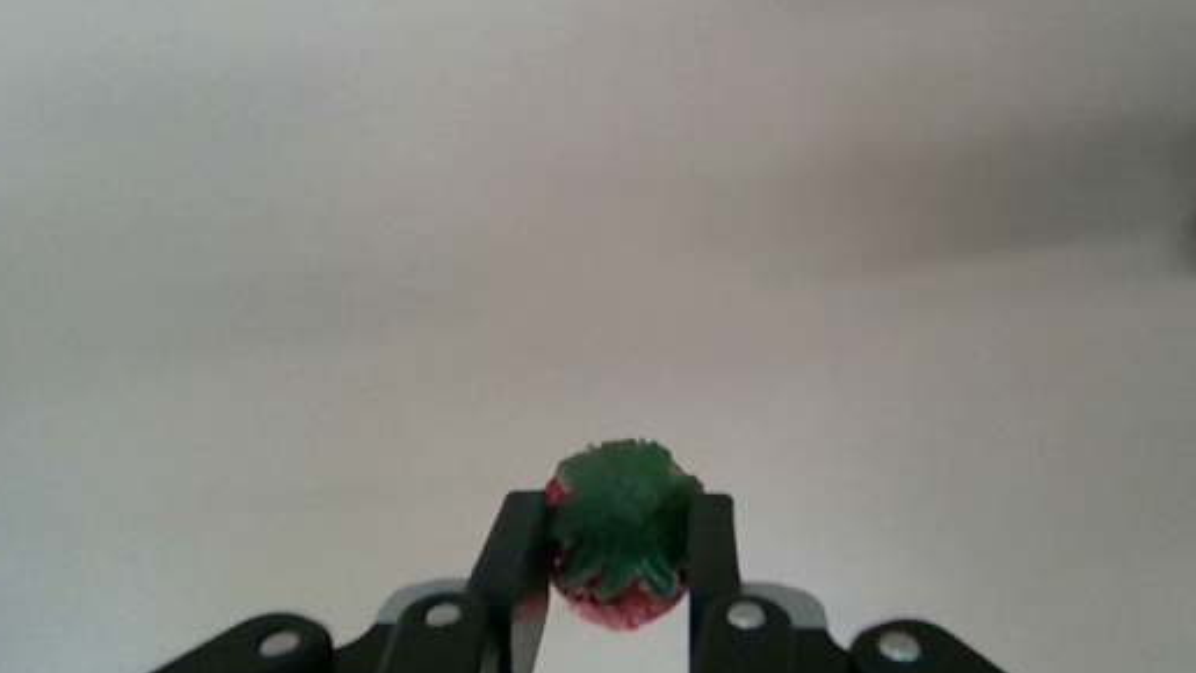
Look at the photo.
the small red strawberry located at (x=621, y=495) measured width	0.9 in.
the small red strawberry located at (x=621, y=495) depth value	5.8 in.
